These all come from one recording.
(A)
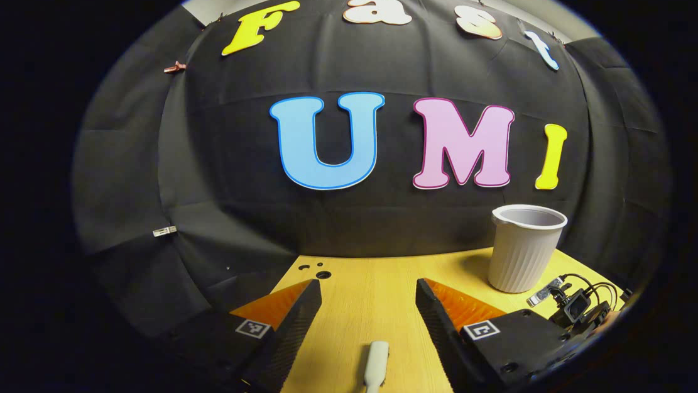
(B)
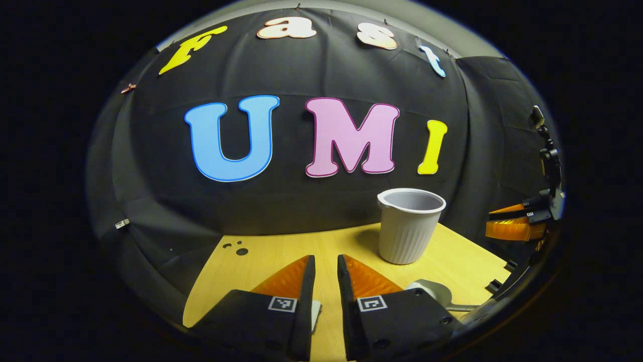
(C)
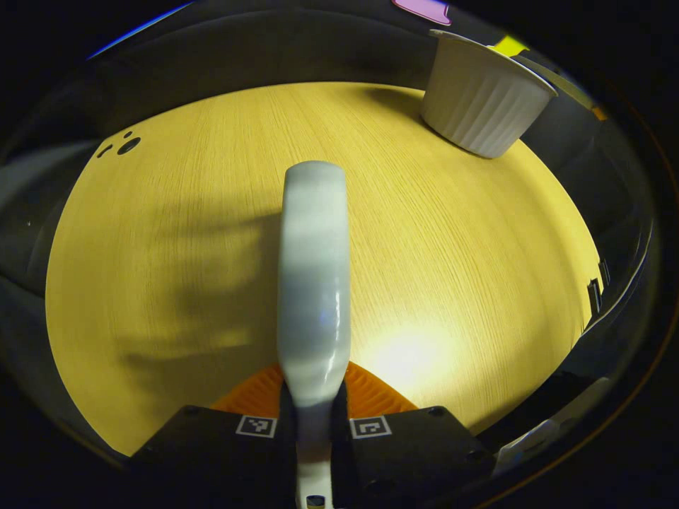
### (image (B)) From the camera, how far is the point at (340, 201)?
About 0.554 m.

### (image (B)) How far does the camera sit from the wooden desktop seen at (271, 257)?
About 0.517 m.

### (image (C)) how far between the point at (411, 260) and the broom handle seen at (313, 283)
About 0.130 m.

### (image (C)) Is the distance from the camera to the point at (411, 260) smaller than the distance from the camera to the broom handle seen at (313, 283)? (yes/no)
No.

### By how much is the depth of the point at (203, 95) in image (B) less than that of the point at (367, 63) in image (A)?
0.107 m.

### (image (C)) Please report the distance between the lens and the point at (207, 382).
About 0.140 m.

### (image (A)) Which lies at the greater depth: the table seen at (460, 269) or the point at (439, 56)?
The table seen at (460, 269).

